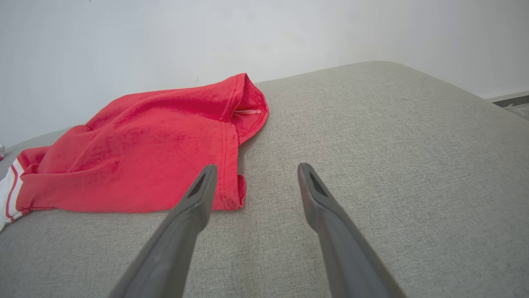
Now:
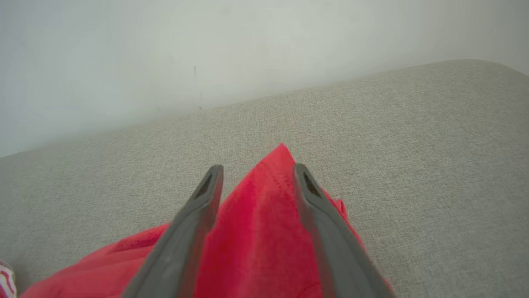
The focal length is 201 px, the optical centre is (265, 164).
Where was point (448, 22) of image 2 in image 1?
[360, 48]
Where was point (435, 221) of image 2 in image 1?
[313, 103]
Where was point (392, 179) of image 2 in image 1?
[297, 95]
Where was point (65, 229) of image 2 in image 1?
hidden
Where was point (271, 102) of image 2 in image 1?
hidden
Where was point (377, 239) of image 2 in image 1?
[283, 110]
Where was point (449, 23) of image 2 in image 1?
[361, 48]
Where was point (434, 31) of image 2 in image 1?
[352, 54]
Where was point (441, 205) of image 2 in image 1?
[318, 99]
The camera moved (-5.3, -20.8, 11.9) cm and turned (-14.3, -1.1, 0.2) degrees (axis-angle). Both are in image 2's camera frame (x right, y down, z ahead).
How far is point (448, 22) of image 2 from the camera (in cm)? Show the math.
Same point in image 1: (360, 48)
Lens distortion: too large to triangulate
Estimated depth: about 35.1 cm
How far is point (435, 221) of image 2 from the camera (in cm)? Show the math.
Same point in image 1: (313, 103)
Lens distortion: small
With the camera's turn undone = (313, 103) rotated by (14.3, 1.1, -0.2) degrees = (323, 42)
Disparity in y = 42 - 221 = -179 px
Pixels from centre = 42 - 164 = -122 px
Depth = (focal length * move down - pixels from centre * move ahead) / disparity = (201 * (-20.8) - (-122) * 11.9) / (-179) = (-4180.8 - (-1451.8)) / (-179) = -2729 / (-179) = 15.2 cm
